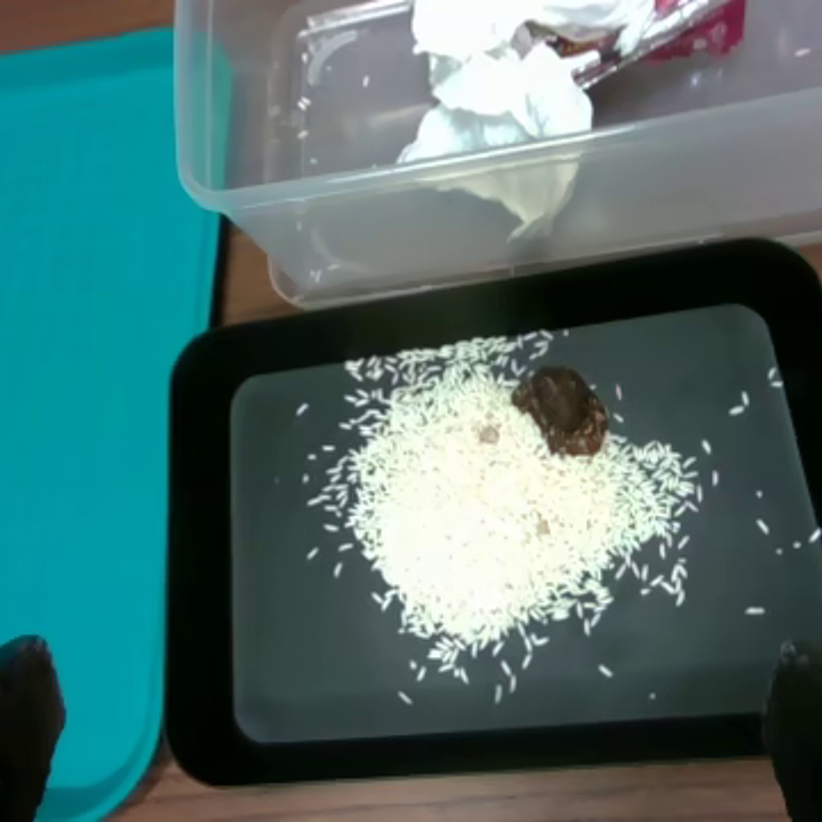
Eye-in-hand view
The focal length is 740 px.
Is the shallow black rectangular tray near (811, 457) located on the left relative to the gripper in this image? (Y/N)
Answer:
N
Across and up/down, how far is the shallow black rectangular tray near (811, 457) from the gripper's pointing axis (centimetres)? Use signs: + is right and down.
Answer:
[16.2, 7.1]
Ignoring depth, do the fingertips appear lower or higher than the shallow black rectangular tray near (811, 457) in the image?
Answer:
lower
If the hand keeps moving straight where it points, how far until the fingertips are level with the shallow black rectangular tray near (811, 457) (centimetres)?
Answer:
19.3
